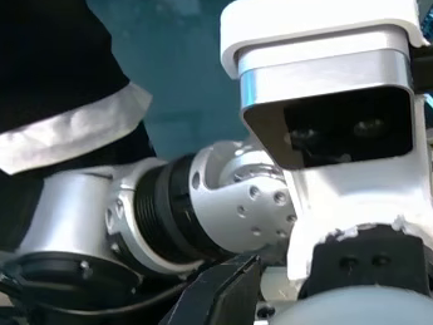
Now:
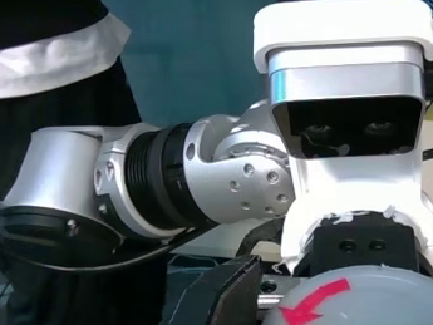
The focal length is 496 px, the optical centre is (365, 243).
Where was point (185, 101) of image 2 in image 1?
hidden
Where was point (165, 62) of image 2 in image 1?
[189, 125]
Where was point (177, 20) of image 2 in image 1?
[199, 85]
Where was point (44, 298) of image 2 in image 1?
out of view
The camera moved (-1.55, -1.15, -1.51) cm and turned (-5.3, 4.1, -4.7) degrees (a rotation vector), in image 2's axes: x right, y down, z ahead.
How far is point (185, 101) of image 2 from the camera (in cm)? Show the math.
Same point in image 1: hidden, so can't triangulate
Estimated depth ≈ 139.7 cm
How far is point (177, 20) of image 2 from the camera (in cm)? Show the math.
Same point in image 1: (199, 85)
Lens distortion: small
With the camera's turn undone = (199, 85) rotated by (5.3, -4.1, 4.7) degrees = (168, 12)
Parallax in x = 168 - 177 = -9 px, too small to triangulate
Estimated depth ≈ 127.1 cm
